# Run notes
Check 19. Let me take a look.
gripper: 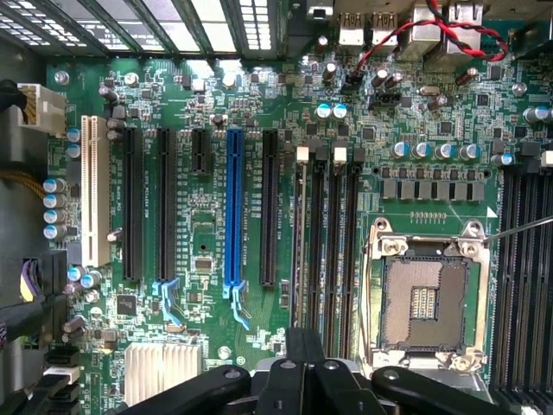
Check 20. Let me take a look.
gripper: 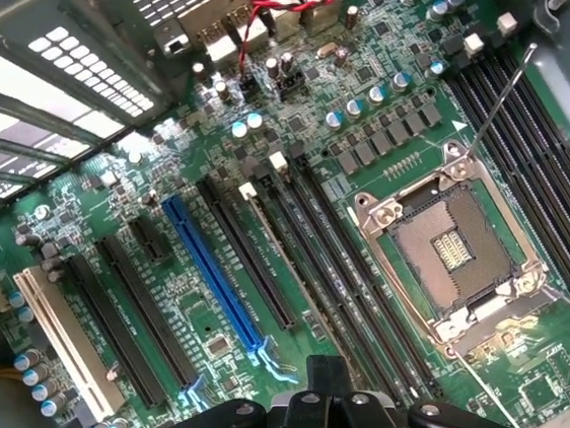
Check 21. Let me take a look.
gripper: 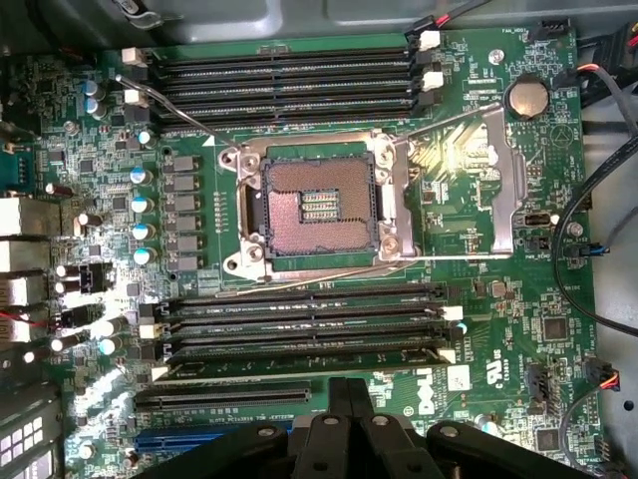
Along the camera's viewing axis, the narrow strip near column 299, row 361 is 194 millimeters out.
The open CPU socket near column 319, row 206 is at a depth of 208 millimeters.
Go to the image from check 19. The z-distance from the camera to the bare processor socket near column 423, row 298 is 207 millimeters.
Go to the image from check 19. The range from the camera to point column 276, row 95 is 203 millimeters.
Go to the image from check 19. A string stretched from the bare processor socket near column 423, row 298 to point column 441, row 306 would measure 12 millimeters.
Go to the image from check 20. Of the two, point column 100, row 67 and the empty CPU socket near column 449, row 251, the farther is the empty CPU socket near column 449, row 251.
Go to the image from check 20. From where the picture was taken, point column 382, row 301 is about 210 millimeters away.
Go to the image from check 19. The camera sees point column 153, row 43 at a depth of 187 millimeters.
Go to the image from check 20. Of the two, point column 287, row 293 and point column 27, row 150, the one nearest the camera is point column 27, row 150.
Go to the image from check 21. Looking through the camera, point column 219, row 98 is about 207 millimeters away.
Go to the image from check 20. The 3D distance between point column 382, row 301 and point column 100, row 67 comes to 169 millimeters.
